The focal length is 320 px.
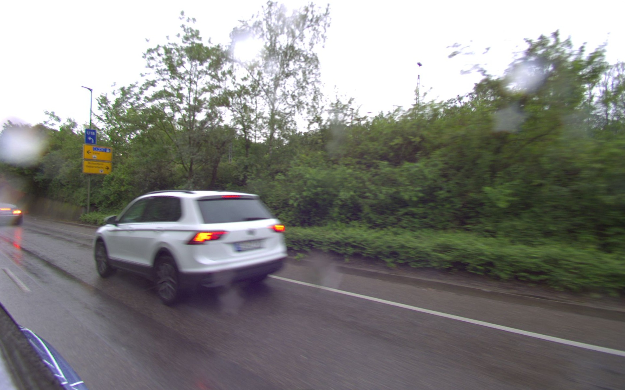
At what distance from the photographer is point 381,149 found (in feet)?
29.6

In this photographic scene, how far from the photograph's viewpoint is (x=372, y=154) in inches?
387

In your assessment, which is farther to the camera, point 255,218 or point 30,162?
point 30,162

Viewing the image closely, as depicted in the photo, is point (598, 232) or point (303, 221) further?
point (598, 232)

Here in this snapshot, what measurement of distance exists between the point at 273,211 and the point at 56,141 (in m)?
32.9

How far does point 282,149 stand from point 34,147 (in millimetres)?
27409

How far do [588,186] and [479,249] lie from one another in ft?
8.11

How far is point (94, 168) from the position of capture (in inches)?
788

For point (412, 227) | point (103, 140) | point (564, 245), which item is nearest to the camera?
point (564, 245)

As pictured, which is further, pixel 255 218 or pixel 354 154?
pixel 354 154

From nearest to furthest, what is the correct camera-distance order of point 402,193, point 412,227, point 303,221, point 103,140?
point 303,221
point 412,227
point 402,193
point 103,140

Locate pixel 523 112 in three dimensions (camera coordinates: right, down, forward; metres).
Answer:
(3.79, -1.40, 5.70)

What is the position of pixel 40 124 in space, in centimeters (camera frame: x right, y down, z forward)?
(-2687, -678, 3273)

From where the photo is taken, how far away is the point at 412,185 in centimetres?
768

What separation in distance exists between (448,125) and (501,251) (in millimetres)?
4659

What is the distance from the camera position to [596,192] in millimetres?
5179

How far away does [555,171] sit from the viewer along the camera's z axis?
6.04m

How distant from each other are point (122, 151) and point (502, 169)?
849 inches

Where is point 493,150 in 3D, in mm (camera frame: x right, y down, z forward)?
(3674, -828, 6414)

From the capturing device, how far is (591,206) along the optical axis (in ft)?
17.6

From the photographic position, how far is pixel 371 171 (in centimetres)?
876

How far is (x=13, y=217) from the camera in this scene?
19202 millimetres

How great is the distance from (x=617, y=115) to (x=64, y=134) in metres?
35.0
